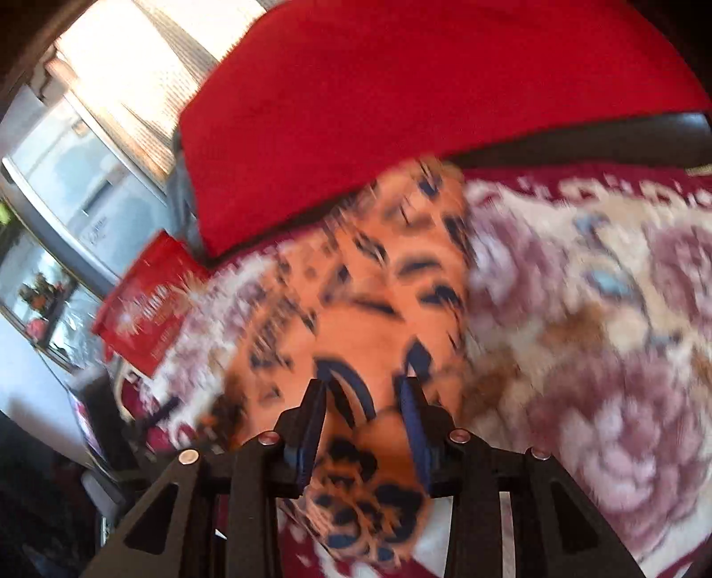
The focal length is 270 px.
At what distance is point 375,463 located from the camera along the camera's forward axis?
4.19 inches

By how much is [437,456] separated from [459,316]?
78mm

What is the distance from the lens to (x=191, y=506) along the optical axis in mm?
43

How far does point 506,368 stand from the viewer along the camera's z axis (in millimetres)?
134

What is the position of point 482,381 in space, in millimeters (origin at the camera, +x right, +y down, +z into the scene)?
(69, 41, 138)

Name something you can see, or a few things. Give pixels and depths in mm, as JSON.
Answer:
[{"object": "orange garment", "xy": [369, 338], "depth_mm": 130}]

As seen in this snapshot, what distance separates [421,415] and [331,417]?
0.051 m

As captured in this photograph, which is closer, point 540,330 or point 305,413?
point 305,413

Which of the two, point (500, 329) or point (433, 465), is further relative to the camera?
point (500, 329)

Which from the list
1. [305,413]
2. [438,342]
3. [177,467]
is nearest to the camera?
[177,467]

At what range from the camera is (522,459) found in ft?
0.209

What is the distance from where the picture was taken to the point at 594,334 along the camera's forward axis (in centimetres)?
11.2

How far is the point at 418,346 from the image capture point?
123 millimetres

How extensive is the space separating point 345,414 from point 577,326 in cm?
13.9

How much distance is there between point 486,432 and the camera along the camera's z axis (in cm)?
11.9

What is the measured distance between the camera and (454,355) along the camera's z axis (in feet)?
0.393

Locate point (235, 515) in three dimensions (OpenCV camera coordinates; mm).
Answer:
(-28, 48, 44)

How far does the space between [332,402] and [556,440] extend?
0.373 ft
